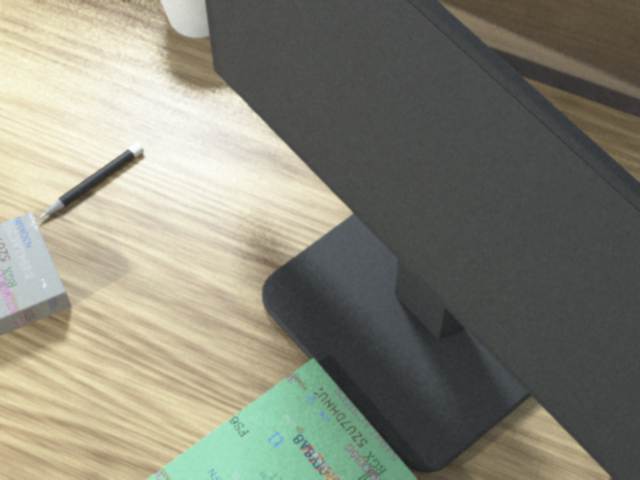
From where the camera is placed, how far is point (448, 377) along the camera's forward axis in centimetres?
106.9

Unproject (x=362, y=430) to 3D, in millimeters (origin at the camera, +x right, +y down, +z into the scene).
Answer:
(34, 150, 1041)

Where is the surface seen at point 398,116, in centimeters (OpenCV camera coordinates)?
(5.1, -8.1, 86.5)

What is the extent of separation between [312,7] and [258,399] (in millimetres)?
338

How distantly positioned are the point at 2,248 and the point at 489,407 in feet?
1.396

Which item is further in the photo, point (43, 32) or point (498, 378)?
point (43, 32)

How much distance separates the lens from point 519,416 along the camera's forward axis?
1063 millimetres

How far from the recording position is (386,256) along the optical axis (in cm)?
112.3

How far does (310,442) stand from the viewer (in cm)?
103.7

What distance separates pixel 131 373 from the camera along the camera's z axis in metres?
1.083

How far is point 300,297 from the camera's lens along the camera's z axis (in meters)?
1.105

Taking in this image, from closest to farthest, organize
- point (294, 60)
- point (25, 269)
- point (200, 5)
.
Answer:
point (294, 60) < point (25, 269) < point (200, 5)

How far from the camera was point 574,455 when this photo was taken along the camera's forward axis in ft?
3.436

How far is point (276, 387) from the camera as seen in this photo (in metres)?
1.059

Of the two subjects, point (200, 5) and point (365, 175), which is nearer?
point (365, 175)

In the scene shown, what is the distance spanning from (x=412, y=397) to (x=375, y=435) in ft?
0.152

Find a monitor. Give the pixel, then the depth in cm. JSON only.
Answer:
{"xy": [454, 223], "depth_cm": 89.4}

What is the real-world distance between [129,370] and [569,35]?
0.493 metres
